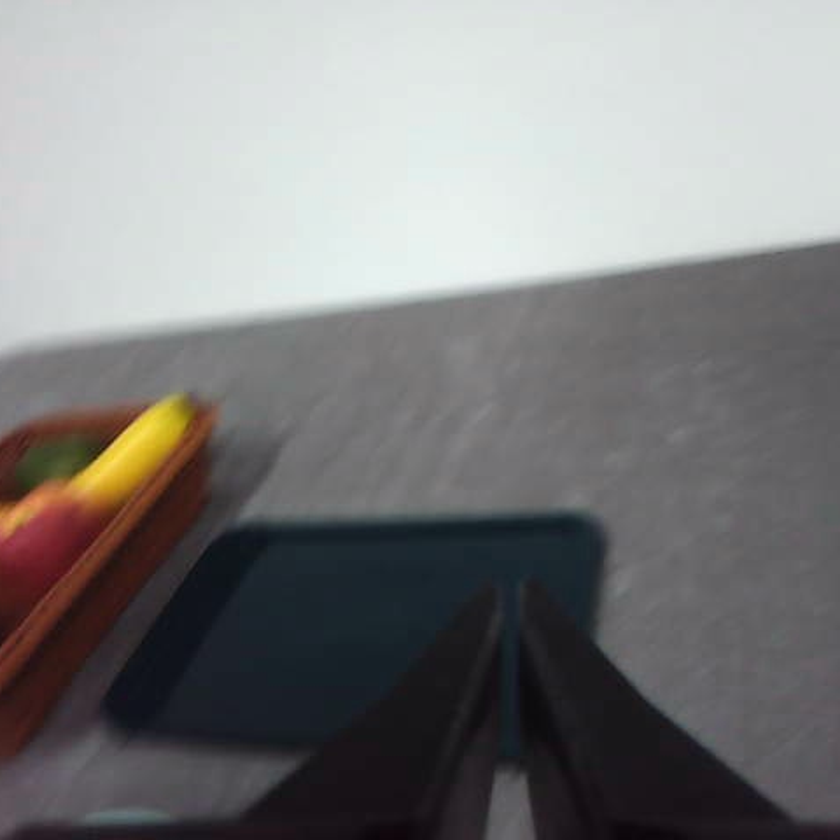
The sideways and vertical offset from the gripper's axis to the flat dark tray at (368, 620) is 0.078 m to the left and 0.197 m down.
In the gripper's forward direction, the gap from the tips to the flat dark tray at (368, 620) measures 0.272 m.
